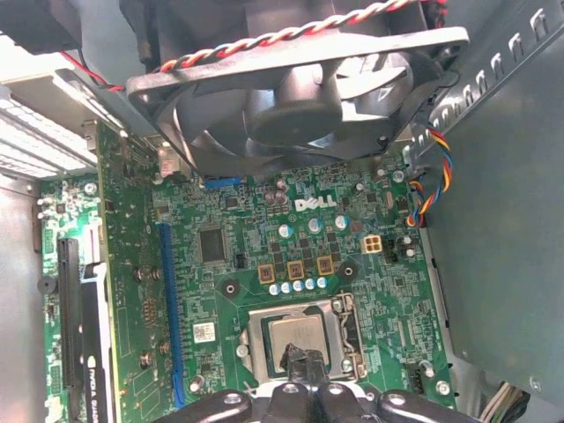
### Depth check: which is nearer the camera, pixel x=237, y=137 or pixel x=44, y=215? Tell me briefly.
Looks like pixel x=237, y=137.

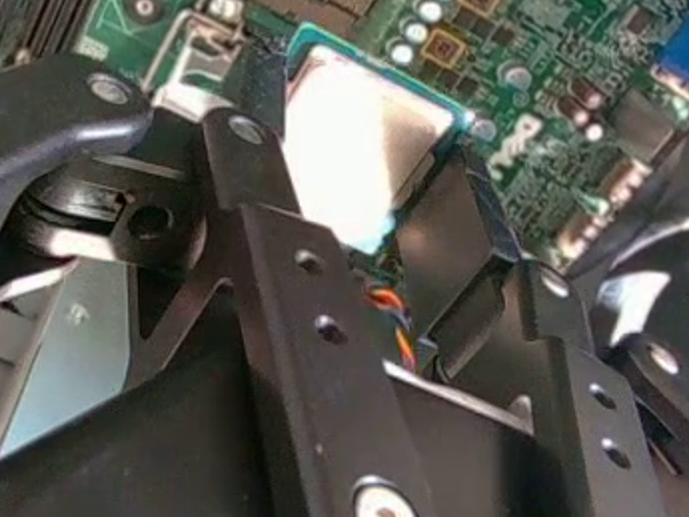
### Depth check: which is nearer the camera, pixel x=122, y=432 or pixel x=542, y=98? Tell me briefly.
Looks like pixel x=122, y=432.

